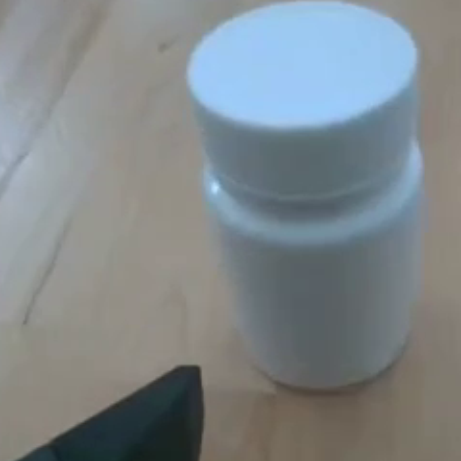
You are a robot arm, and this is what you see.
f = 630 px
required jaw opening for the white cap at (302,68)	3cm
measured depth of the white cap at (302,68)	10cm
